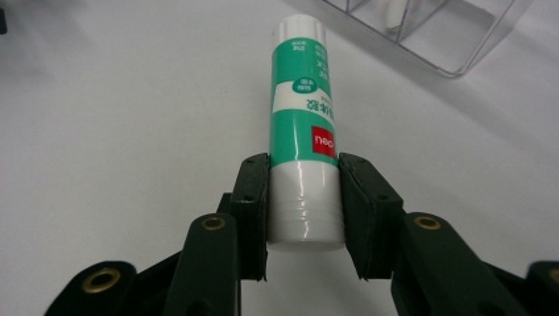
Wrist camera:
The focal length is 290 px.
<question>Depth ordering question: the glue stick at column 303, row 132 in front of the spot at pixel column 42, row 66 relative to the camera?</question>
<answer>yes</answer>
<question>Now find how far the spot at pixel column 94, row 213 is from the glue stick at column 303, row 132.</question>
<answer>about 14 centimeters</answer>
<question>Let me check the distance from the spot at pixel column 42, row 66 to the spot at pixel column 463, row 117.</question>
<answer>about 30 centimeters</answer>
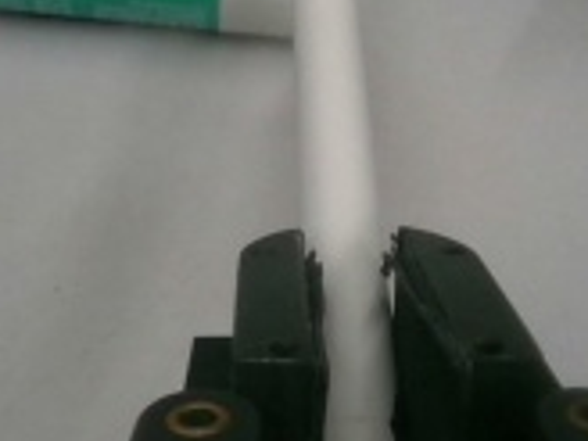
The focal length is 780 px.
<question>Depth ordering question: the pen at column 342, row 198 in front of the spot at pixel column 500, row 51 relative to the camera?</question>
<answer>yes</answer>
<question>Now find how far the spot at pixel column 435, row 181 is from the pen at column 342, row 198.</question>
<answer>about 10 centimeters</answer>
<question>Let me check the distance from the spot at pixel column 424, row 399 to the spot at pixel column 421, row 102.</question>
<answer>about 13 centimeters</answer>
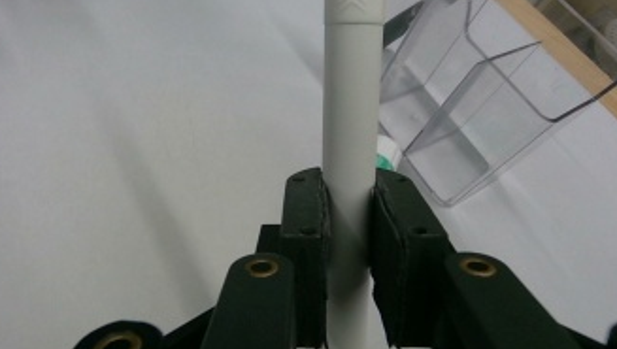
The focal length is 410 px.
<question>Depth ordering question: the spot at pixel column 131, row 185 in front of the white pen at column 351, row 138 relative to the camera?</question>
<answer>no</answer>
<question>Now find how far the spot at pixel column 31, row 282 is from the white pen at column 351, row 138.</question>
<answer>about 16 centimeters</answer>
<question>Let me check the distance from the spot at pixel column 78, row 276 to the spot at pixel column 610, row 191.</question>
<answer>about 35 centimeters</answer>
